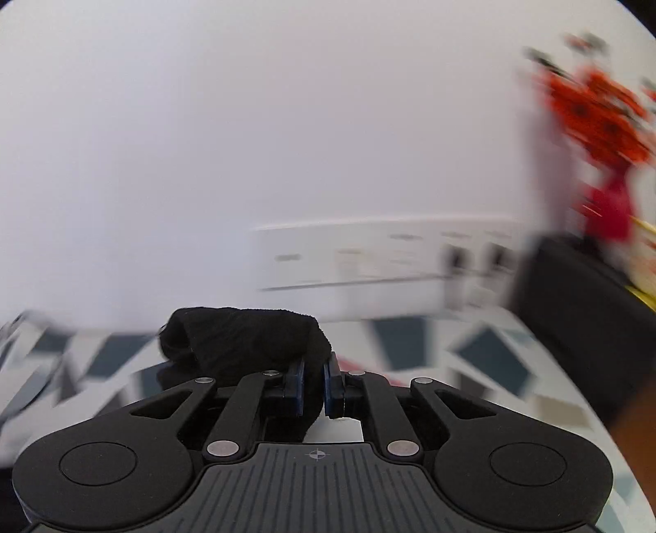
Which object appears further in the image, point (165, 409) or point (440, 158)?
point (440, 158)

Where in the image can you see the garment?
(246, 336)

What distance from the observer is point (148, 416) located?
0.222 ft

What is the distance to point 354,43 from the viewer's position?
0.310 m

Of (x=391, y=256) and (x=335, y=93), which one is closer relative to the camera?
(x=335, y=93)

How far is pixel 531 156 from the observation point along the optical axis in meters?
0.386

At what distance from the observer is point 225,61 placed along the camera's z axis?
31.1cm

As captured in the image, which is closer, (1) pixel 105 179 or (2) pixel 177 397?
(2) pixel 177 397

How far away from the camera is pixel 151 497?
0.038m

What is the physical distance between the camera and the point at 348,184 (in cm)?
40.2

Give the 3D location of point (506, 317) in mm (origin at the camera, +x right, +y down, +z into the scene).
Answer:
(333, 55, 449)

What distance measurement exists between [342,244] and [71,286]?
0.485 metres

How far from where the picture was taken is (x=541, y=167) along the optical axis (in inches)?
15.49

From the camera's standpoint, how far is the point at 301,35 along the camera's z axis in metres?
0.302

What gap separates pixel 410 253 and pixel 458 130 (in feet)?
0.671

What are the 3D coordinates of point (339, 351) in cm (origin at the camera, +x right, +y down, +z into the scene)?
(3.8, 9.2, 41.4)

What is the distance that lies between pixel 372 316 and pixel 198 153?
1.169ft

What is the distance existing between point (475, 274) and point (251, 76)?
46.2cm
